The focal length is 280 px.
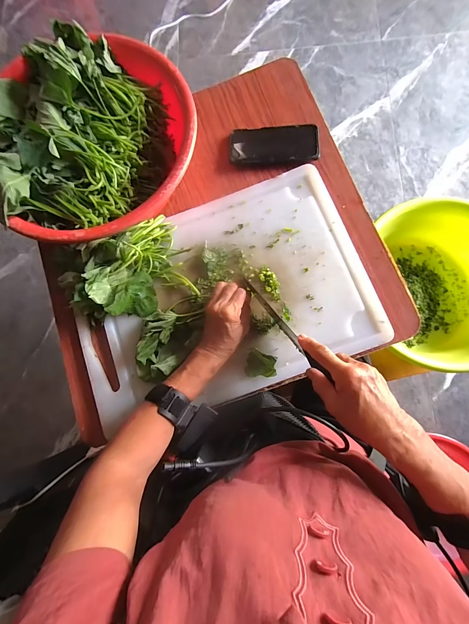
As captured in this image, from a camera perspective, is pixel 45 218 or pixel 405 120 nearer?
pixel 45 218

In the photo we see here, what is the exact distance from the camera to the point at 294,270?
478mm

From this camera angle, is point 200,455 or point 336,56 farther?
point 336,56

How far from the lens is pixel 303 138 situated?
1.693ft

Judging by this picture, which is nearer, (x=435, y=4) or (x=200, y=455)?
(x=200, y=455)

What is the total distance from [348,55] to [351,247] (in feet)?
3.726

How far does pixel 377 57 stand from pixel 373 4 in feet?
0.821

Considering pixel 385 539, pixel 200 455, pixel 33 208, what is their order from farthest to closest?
pixel 33 208, pixel 200 455, pixel 385 539

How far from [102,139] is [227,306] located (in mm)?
334

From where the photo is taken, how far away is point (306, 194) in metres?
0.501

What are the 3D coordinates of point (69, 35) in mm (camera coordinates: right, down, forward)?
(-265, -445, 455)

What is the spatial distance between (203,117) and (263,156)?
14.7 centimetres

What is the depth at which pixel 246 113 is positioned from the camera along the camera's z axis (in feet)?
1.800

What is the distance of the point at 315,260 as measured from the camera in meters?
0.476

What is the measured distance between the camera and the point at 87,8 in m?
1.303

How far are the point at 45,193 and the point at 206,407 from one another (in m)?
0.399

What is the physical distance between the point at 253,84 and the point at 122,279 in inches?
18.28

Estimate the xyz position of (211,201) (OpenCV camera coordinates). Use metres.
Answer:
(-0.043, -0.205, 0.522)

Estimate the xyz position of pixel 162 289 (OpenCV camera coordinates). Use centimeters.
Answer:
(-12.4, -3.9, 48.3)

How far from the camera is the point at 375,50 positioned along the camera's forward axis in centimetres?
111.6

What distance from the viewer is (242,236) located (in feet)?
1.617

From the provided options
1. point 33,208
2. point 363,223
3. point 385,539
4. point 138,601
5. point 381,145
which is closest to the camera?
point 138,601

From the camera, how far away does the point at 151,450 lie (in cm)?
36.1
